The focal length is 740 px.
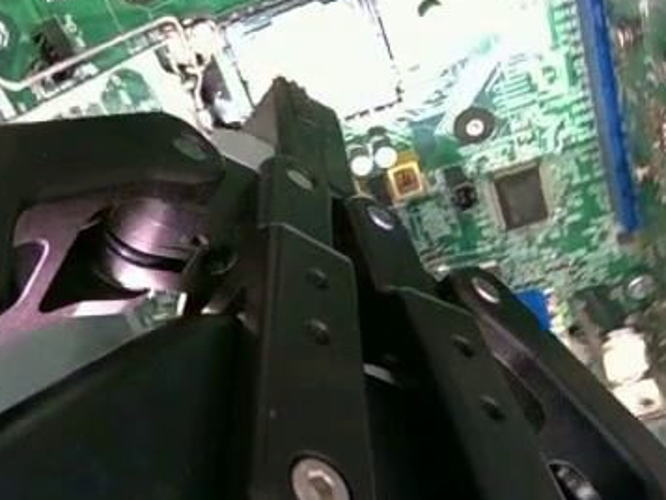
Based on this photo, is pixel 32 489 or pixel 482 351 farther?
pixel 482 351

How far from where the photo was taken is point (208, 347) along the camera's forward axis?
0.085 meters

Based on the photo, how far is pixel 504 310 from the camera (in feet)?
0.415

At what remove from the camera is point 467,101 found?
0.718 feet

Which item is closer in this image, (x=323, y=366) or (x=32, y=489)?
(x=32, y=489)

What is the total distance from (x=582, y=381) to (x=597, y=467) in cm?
1.4

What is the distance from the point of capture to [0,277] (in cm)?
7.3

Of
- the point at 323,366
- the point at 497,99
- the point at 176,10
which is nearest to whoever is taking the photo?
the point at 323,366

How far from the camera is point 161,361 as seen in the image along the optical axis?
0.080 m

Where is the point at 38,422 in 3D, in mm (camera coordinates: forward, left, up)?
(66, 27, -16)

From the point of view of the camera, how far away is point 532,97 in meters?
0.220

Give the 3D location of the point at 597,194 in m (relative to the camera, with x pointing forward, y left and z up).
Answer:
(0.243, -0.082, 0.018)

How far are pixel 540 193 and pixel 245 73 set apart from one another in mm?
100

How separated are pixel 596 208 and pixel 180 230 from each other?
0.168 metres

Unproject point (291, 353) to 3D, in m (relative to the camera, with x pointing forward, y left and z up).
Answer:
(0.080, 0.005, -0.011)

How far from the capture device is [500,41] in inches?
8.23

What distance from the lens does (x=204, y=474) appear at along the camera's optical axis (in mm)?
71

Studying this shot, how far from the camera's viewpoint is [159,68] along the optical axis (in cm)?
20.2

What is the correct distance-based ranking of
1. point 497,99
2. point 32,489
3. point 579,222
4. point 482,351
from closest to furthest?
point 32,489, point 482,351, point 497,99, point 579,222

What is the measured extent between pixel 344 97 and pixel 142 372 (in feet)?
0.477

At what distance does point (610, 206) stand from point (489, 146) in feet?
0.154
